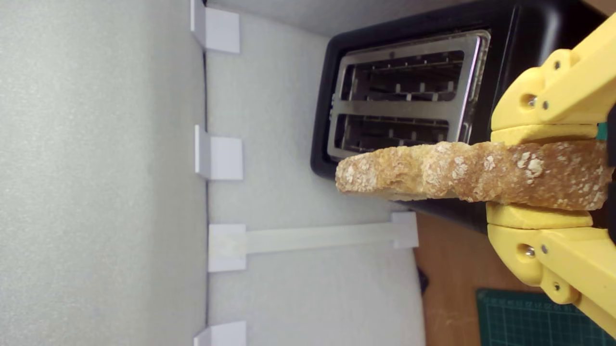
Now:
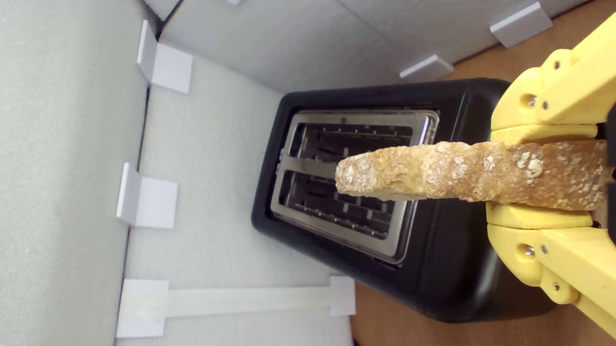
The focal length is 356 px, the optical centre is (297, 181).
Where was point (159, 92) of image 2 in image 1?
[214, 56]
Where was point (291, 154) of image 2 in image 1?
[343, 98]
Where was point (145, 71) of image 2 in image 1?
[199, 38]
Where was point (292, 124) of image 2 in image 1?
[341, 68]
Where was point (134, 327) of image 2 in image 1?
[222, 263]
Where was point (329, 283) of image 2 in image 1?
[390, 219]
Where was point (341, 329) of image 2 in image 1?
[406, 261]
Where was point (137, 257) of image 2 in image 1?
[217, 206]
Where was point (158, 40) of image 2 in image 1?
[205, 5]
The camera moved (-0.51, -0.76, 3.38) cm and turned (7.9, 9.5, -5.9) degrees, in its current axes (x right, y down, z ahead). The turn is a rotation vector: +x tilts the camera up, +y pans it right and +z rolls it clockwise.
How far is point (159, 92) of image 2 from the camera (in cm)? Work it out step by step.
Match in image 1: (214, 56)
Lens distortion: small
With the camera's turn undone = (214, 56) rotated by (-7.9, -9.5, 5.9) degrees = (165, 93)
Disparity in x = 165 - 159 = 6 px, too small to triangulate
Depth by eye ≈ 57.4 cm
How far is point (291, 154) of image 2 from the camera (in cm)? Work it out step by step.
Match in image 1: (343, 98)
Lens distortion: small
With the camera's turn undone = (343, 98) rotated by (-7.9, -9.5, 5.9) degrees = (289, 151)
Disparity in y = 151 - 154 = -3 px, too small to triangulate
Depth by eye ≈ 53.2 cm
